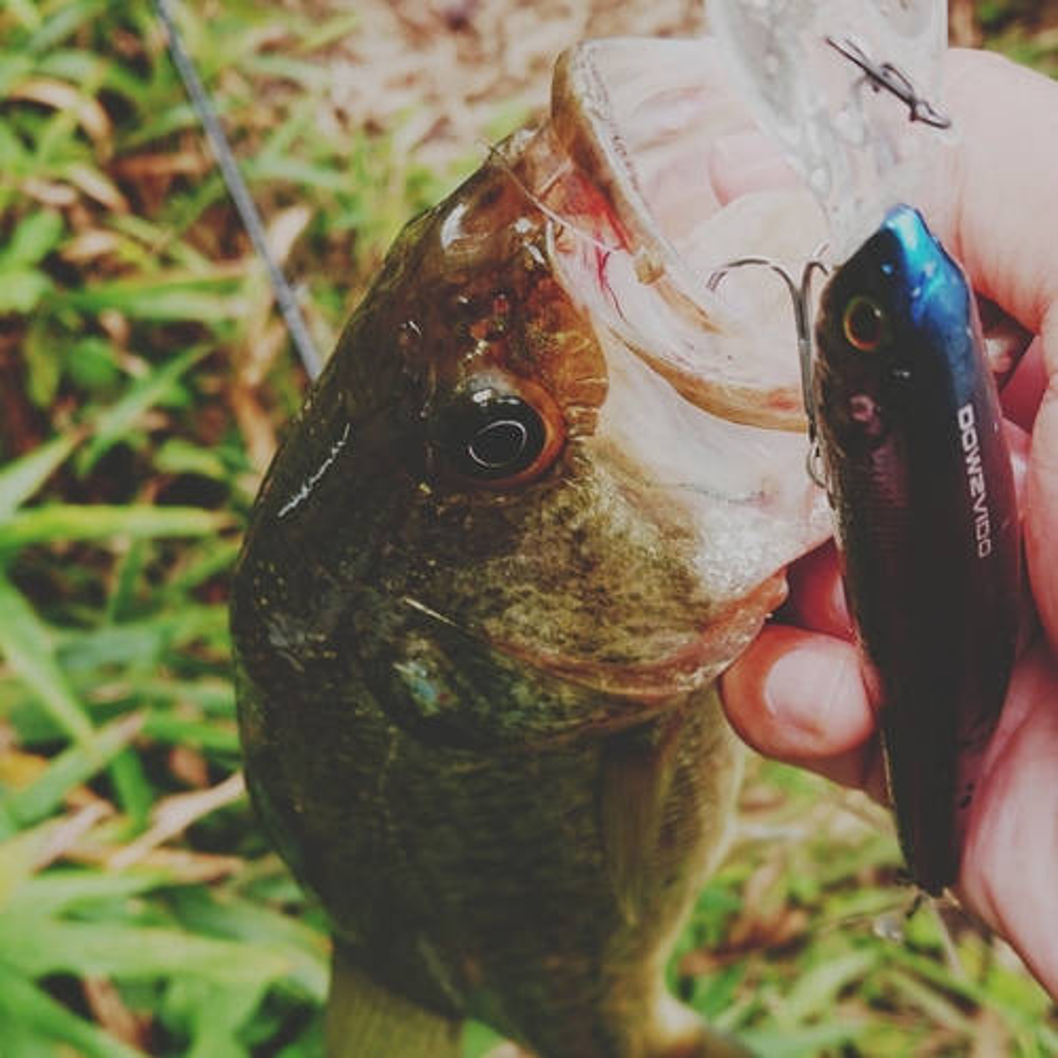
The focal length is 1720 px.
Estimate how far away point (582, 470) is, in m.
0.27
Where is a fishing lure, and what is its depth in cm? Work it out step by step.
Pixel: (917, 525)
Edges: (898, 208), (949, 881)
Size in the image = √((949 − 898)² + (881 − 208)²) = 675 px
Real size ≈ 8.6 cm
Depth = focal length × real size ÷ size in the image = 1720 × 8.6 ÷ 675 = 21.9 cm
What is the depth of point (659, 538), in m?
0.27
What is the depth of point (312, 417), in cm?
28.6
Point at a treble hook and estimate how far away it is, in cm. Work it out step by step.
Pixel: (798, 324)
Edges: (777, 261), (826, 485)
Size in the image = √((826 − 777)² + (485 − 261)²) = 229 px
Real size ≈ 3.1 cm
Depth = focal length × real size ÷ size in the image = 1720 × 3.1 ÷ 229 = 23.3 cm
